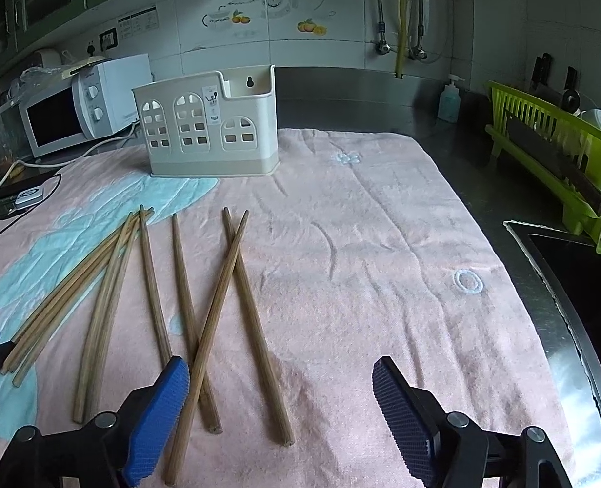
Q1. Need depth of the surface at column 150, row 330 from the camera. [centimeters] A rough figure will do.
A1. about 19 cm

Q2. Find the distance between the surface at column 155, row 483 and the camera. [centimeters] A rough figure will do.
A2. about 10 cm

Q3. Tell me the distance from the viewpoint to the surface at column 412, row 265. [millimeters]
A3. about 241 mm

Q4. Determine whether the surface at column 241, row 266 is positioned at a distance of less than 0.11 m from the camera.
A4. no

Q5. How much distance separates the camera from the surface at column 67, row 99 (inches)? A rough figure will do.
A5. about 26 in

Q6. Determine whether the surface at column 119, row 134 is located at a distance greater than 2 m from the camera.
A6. no

